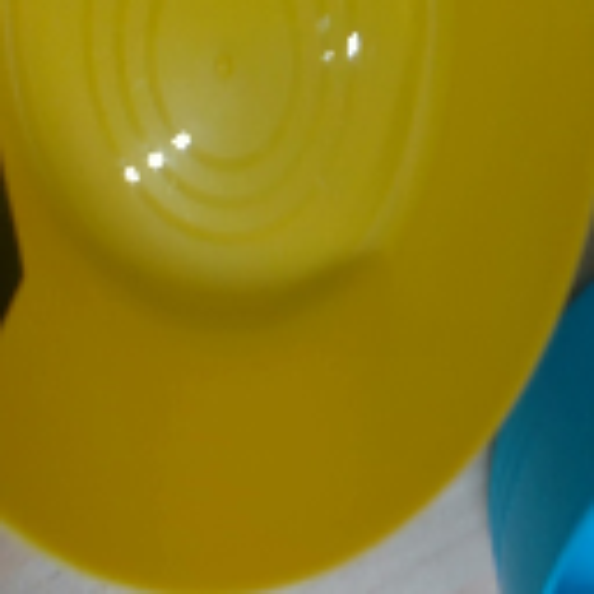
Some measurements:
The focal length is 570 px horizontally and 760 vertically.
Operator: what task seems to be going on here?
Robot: Unclear, maybe handling plastic dishes
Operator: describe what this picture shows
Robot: A blurry close-up of a shiny yellow, bowl-like plastic item with concentric rings, next to part of a blue item on a pale surface.
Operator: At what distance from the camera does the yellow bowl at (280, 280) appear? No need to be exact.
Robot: 131 millimetres
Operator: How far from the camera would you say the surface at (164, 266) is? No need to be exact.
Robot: 130 millimetres
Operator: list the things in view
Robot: A yellow plastic bowl-like item, part of a blue item, a dark patch at the left edge, and a pale surface.
